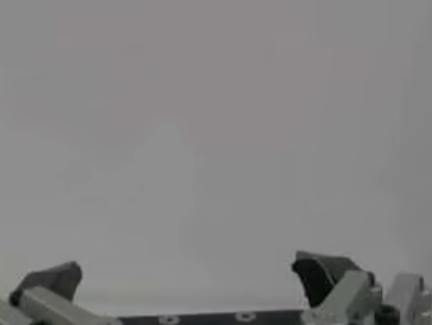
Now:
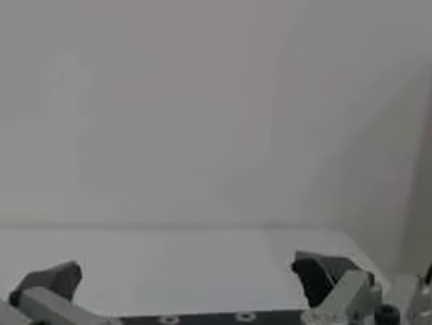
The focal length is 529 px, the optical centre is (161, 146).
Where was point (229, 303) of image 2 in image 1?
out of view
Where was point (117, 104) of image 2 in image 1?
[210, 170]
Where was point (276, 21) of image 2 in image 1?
[388, 78]
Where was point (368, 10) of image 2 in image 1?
out of view
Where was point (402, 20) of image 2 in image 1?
out of view
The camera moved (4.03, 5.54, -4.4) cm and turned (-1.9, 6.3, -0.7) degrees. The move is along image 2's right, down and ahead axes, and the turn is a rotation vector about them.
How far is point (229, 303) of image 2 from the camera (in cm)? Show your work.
Same point in image 1: out of view, so can't triangulate
Estimated depth ≈ 46.3 cm
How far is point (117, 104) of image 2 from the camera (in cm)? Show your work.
Same point in image 1: (210, 170)
Lens distortion: small
With the camera's turn undone = (210, 170) rotated by (1.9, -6.3, 0.7) degrees = (151, 153)
Parallax in y = 153 - 104 = 49 px
Pixels from centre = 153 - 146 = 7 px
Depth = (focal length × move down - pixels from centre × move ahead) / parallax = (529 × 5.54 - 7 × (-4.4)) / 49 = (2930.66 - (-30.8)) / 49 = 2961.46 / 49 = 60.4 cm
